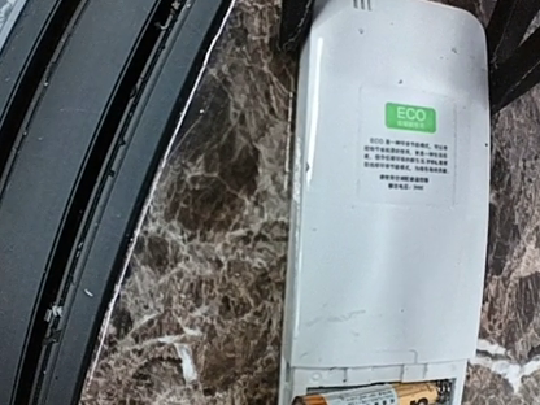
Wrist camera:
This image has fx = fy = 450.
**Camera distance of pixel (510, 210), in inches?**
5 inches.

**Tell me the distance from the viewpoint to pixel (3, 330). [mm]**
Close to 109 millimetres.

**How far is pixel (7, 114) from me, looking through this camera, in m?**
It's 0.11 metres away.

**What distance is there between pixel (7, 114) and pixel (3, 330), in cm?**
Just about 6 centimetres.

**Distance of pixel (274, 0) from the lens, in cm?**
About 12 centimetres.

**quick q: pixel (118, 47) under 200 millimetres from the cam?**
yep

